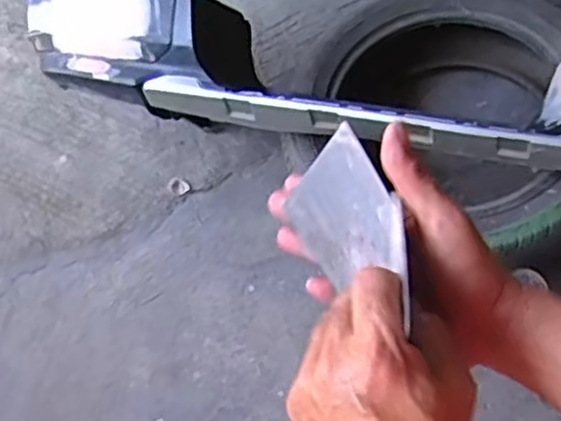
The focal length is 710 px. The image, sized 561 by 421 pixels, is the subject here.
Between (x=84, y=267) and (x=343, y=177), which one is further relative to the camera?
(x=84, y=267)

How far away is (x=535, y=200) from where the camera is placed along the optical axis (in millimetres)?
1424

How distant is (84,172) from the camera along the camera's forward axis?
2.20 meters

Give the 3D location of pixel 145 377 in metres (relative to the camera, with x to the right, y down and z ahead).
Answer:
(-0.337, 0.423, 1.815)

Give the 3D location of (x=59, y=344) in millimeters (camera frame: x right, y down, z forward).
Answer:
(-574, 353, 1913)

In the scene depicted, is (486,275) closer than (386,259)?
Yes

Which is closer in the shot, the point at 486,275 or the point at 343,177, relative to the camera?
the point at 486,275

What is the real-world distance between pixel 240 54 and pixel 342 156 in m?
1.38

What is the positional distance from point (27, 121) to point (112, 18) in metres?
0.75

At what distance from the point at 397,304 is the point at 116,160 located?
192.0cm

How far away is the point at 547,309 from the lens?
0.39m

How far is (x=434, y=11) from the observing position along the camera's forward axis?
1.82 m

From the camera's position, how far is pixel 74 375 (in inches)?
73.26

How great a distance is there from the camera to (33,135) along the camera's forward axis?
2.30 m

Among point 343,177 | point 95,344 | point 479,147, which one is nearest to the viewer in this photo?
point 343,177

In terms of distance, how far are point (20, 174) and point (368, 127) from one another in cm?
125.9

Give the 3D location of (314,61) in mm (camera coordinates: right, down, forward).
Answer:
(91, -384, 1843)

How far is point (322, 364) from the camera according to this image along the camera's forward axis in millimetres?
359

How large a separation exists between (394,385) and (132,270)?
66.85 inches

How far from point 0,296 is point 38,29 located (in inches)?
29.67

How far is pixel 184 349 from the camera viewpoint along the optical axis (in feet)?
5.98

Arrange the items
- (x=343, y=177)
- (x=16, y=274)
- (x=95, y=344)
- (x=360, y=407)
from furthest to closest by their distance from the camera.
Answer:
(x=16, y=274), (x=95, y=344), (x=343, y=177), (x=360, y=407)

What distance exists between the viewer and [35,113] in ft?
7.65
